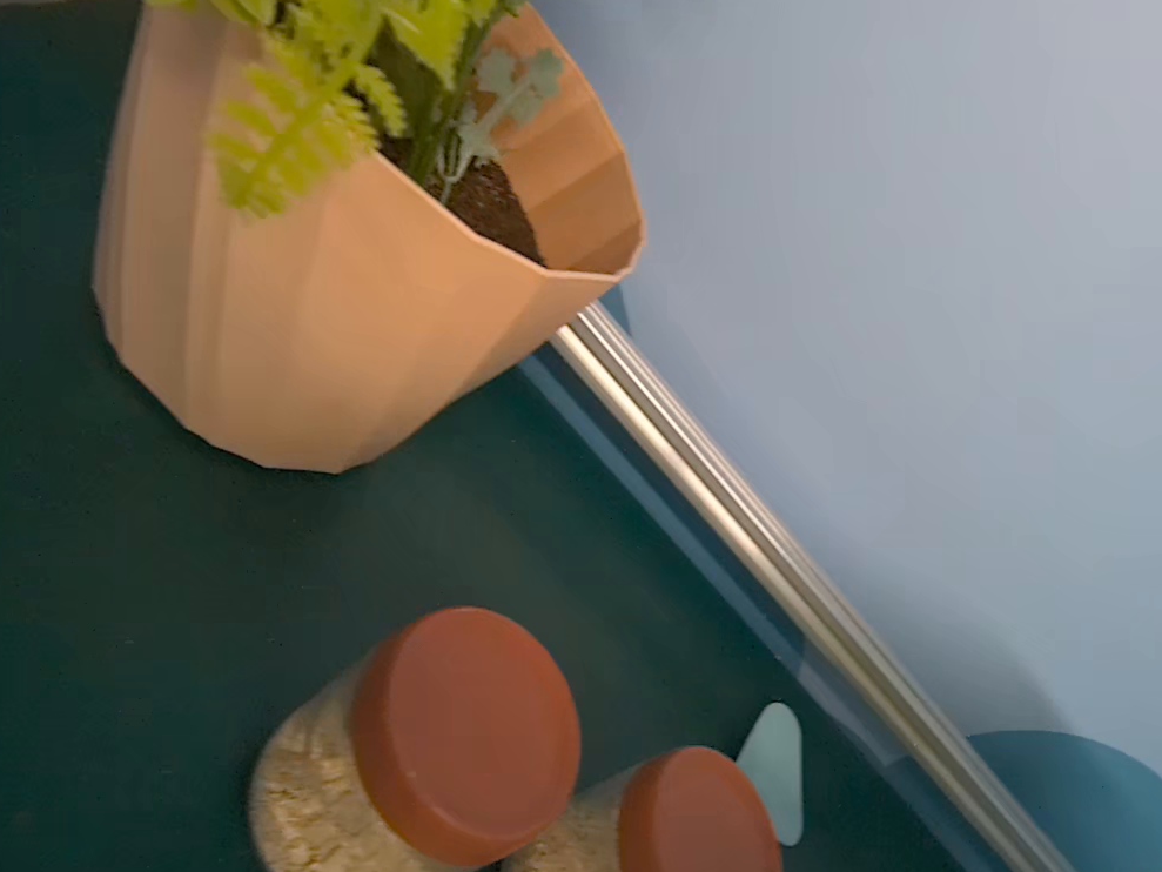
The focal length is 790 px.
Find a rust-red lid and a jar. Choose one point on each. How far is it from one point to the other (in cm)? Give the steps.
Rust-red lid: at (463, 715), depth ≈ 25.9 cm
Jar: at (416, 773), depth ≈ 23.8 cm
Gap in the image plane ≈ 1.5 cm
Depth gap = 25.9 − 23.8 = 2.1 cm
Straight-line distance = √(gap in the image plane² + depth gap²) = √(1.5² + 2.1²) = 2.6 cm
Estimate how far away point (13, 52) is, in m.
0.367
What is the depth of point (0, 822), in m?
0.249
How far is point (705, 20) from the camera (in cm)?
40.4
